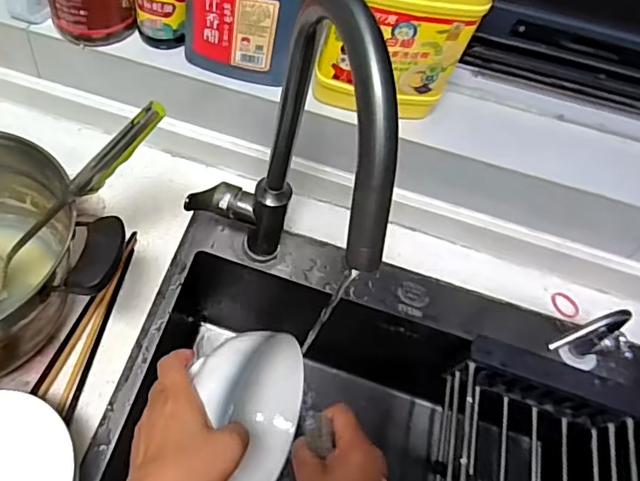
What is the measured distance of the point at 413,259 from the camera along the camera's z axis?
27.61 inches

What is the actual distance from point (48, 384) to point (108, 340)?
7.4 cm

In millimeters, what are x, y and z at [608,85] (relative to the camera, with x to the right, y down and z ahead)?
(334, -192, 698)

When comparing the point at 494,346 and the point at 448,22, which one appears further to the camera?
the point at 494,346

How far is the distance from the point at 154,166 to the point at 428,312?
0.392 meters

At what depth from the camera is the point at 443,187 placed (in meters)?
0.697

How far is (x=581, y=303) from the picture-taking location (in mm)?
717

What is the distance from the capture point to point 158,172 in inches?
26.95

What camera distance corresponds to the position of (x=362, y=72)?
29.6cm

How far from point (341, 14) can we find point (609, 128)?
0.490 metres

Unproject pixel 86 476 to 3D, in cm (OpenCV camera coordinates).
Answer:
(-22.5, 22.2, 49.6)

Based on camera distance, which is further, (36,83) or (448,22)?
(36,83)

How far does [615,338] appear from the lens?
65.5 centimetres

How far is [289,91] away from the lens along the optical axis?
44.2 cm

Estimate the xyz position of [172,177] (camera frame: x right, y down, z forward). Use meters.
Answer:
(-0.203, -0.087, 0.689)

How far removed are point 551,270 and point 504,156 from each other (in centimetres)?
16.0

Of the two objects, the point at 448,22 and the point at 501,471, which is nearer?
the point at 448,22

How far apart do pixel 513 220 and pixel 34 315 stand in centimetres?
56.5

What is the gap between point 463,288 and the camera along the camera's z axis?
698 millimetres

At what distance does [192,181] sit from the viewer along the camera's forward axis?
0.693 metres

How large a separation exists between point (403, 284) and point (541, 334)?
169 millimetres
